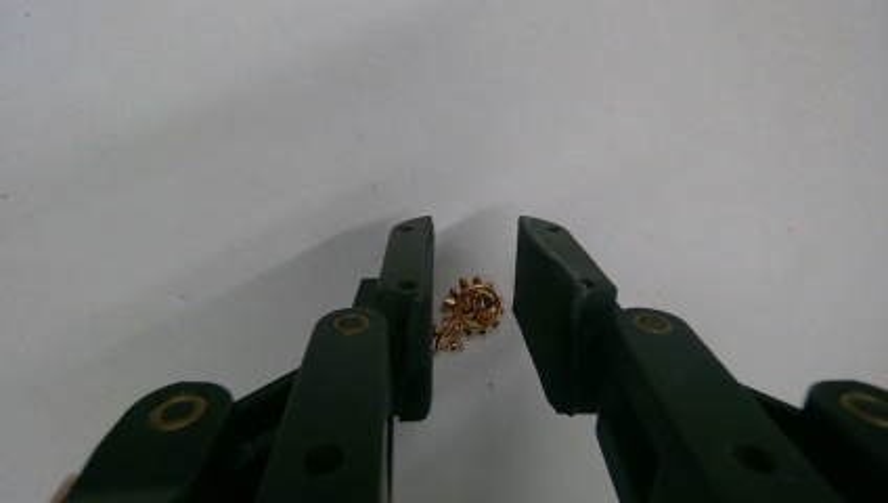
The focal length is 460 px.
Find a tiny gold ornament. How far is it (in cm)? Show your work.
Position in the image: (470, 313)
Edges: (448, 294), (474, 334)
Span in the image = √((474 - 448)² + (334 - 294)²) = 48 px
Real span ≈ 1.2 cm
Distance from the camera = focal length × real span / span in the image = 460 × 1.2 / 48 = 11.5 cm
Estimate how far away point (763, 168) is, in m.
0.139
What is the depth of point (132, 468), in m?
0.050
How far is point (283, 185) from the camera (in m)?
0.112
